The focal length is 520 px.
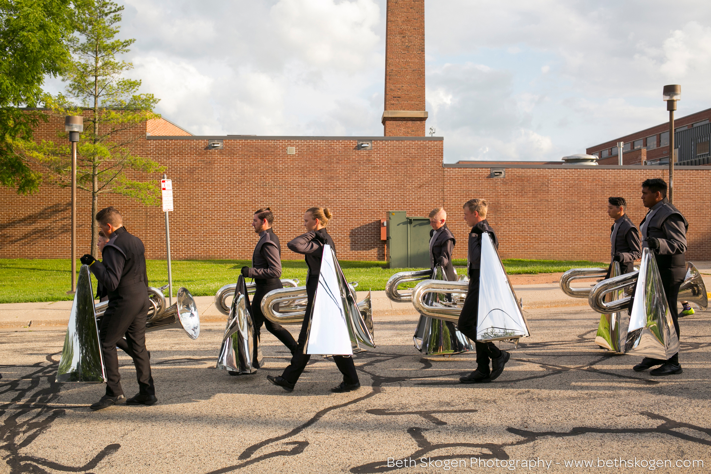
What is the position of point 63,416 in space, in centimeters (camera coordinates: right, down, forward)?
(-253, 156, 453)

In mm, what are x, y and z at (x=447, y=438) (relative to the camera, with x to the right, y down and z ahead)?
(677, 1488, 3863)

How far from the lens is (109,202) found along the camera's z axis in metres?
20.6

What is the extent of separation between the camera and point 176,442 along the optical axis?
3891 millimetres

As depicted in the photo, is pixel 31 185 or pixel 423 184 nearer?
pixel 31 185

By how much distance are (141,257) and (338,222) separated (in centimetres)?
1645

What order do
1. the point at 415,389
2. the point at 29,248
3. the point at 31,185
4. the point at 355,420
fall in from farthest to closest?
1. the point at 29,248
2. the point at 31,185
3. the point at 415,389
4. the point at 355,420

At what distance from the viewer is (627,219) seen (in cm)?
632

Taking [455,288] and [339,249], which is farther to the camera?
[339,249]

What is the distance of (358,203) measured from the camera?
21.1m

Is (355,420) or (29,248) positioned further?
(29,248)

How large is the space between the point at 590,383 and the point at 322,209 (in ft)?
10.4

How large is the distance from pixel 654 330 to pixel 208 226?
59.9 feet

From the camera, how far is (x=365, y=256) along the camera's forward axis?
69.6 feet

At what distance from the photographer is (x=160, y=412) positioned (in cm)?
458

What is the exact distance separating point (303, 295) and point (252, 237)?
1598 cm

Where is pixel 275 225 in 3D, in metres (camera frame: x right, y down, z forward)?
(-3.19, -0.46, 20.97)

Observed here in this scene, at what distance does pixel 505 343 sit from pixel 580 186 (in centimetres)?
1621

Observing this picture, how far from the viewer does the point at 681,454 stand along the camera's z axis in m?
3.47

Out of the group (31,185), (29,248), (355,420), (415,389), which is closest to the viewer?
(355,420)

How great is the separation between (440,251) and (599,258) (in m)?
17.6

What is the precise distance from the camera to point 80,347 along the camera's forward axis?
457 cm

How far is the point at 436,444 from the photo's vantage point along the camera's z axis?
3.76 meters
